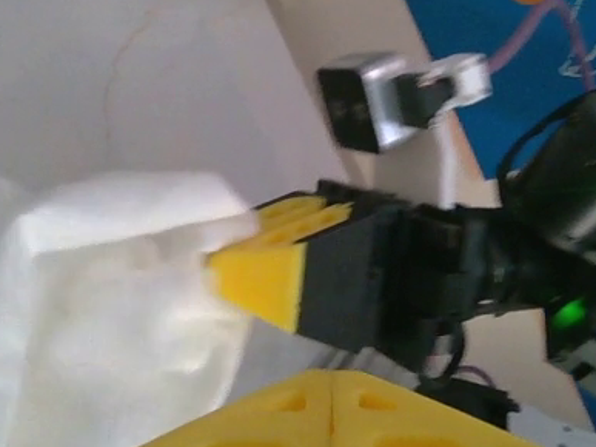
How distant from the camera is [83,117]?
1.325ft

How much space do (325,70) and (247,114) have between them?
299mm

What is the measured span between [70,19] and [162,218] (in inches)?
10.84

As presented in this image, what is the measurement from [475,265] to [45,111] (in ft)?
0.925

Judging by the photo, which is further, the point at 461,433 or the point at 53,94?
the point at 53,94

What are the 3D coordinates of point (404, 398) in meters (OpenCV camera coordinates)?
(0.014, 0.023, 0.083)

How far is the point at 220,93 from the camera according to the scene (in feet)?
1.764

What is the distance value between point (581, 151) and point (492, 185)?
44.8 cm

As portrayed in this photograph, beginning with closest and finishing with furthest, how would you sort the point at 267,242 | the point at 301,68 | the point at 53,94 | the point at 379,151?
1. the point at 267,242
2. the point at 379,151
3. the point at 53,94
4. the point at 301,68

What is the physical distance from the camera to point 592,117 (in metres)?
0.244

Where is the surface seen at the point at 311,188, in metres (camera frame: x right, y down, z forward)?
(0.014, -0.036, 0.615)

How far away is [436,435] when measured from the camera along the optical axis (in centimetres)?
7.3

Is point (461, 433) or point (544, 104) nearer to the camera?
point (461, 433)

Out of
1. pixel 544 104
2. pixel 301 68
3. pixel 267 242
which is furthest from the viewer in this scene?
pixel 301 68

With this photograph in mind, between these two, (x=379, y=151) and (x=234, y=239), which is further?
(x=379, y=151)

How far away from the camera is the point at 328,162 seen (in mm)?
659

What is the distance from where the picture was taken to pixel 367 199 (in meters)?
0.265

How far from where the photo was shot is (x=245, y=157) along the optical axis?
1.763ft

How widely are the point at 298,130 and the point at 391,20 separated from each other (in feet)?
0.571

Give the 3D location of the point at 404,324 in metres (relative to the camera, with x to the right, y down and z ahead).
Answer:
(0.044, 0.041, 0.251)

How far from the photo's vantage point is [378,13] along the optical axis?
0.672 metres

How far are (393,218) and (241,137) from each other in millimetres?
319

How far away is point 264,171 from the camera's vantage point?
0.555m
